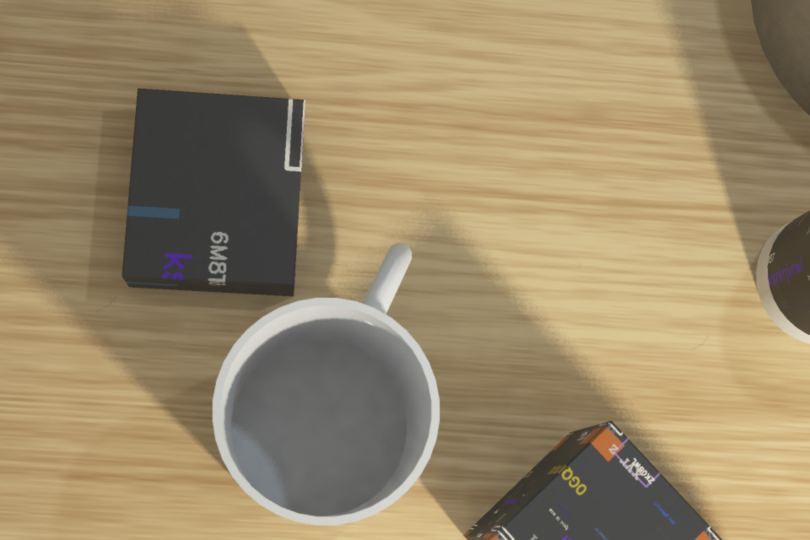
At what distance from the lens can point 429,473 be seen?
0.581 m

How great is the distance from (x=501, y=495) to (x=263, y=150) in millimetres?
185

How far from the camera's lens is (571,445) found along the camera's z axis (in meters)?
0.547

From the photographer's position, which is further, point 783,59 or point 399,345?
point 783,59

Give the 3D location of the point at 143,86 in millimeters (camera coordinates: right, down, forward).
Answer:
(-120, -84, 602)

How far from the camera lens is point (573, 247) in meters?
0.606

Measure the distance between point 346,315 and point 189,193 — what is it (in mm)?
107

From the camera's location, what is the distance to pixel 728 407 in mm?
599

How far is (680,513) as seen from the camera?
510mm

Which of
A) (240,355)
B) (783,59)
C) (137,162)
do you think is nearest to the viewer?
(240,355)

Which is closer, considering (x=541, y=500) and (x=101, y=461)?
(x=541, y=500)

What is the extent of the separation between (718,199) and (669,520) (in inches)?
6.90

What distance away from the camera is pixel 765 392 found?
1.974 ft

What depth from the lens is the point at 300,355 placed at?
1.907ft

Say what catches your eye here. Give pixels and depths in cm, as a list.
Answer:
- mug (328, 406): 57.8 cm

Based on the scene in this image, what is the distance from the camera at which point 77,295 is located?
22.88 inches

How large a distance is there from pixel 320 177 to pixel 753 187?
8.07 inches

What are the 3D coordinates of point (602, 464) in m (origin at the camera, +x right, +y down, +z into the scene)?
(0.077, 0.076, 0.511)
